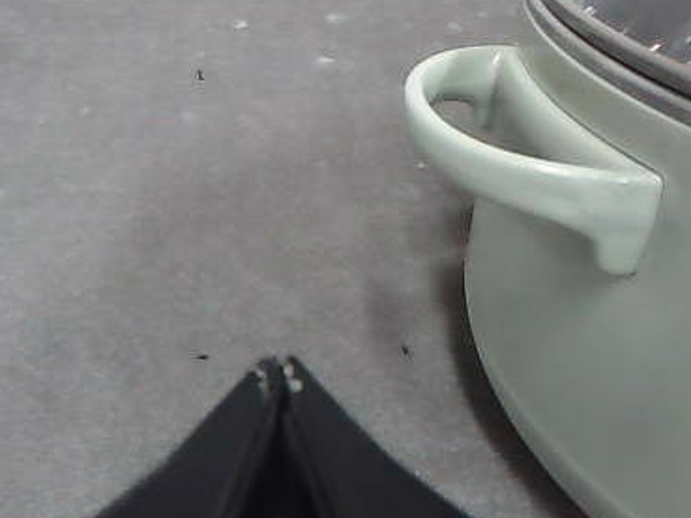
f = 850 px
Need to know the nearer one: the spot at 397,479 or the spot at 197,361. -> the spot at 397,479
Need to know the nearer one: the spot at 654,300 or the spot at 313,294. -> the spot at 654,300
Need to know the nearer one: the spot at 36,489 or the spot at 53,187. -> the spot at 36,489
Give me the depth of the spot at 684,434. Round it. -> around 0.20 meters
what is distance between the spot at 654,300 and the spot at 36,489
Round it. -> around 0.18 meters
